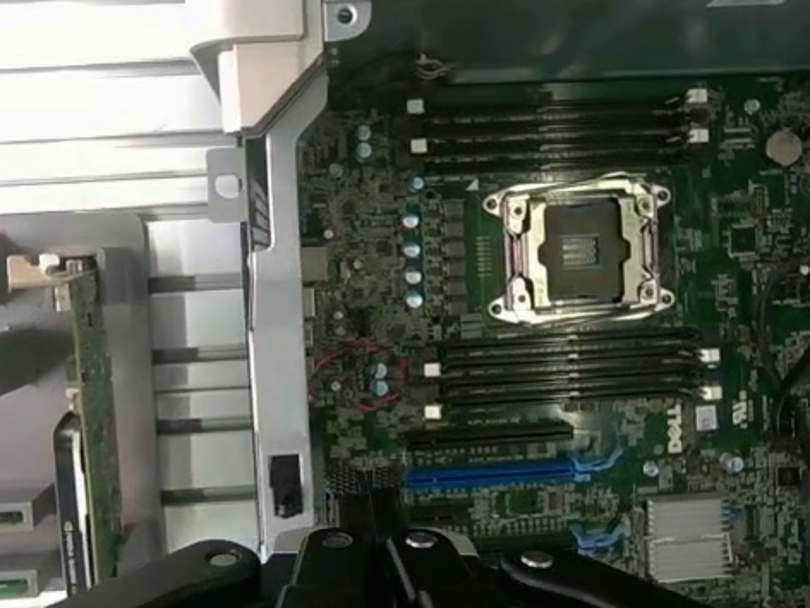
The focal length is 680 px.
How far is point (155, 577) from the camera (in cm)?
9.4
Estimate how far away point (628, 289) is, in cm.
35.8
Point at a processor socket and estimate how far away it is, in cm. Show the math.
Location: (582, 261)
Endpoints: (506, 252), (656, 245)
Apparent size = sqrt((656 - 506)^2 + (252 - 245)^2) = 150 px
Physical size: about 8.1 cm
Depth = focal length * physical size / apparent size = 680 * 8.1 / 150 = 36.7 cm
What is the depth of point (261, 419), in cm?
21.0
